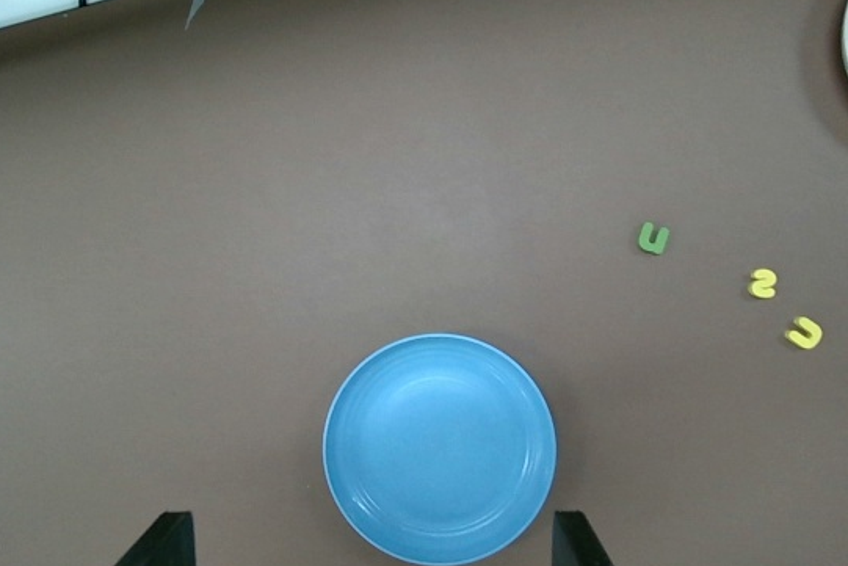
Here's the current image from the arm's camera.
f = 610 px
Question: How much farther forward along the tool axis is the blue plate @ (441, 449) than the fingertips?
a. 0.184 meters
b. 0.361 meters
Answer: b.

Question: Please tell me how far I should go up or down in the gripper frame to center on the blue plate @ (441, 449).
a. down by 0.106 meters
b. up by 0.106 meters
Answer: a.

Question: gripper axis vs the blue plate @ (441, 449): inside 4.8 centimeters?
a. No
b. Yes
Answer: a.

